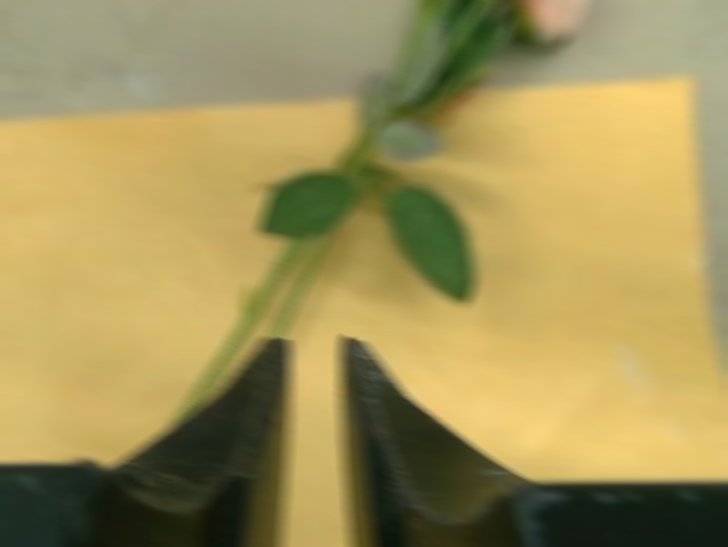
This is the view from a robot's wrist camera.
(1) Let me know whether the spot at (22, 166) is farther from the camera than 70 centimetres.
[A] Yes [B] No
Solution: B
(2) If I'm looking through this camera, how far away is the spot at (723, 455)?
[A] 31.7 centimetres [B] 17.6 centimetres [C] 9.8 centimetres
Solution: A
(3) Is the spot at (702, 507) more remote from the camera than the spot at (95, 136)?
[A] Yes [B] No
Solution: B
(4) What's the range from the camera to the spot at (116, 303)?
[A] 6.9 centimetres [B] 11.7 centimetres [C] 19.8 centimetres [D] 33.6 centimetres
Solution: D
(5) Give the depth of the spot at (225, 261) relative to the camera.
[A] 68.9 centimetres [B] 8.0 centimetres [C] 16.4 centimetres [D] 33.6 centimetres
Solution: D
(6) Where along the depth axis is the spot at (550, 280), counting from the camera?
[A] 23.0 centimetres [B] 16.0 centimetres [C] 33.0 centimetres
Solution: C
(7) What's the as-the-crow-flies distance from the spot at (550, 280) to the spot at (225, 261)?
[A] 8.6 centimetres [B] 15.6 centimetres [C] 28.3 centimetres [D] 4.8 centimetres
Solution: B
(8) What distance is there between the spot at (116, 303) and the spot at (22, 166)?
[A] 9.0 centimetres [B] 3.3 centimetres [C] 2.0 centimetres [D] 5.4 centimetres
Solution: A
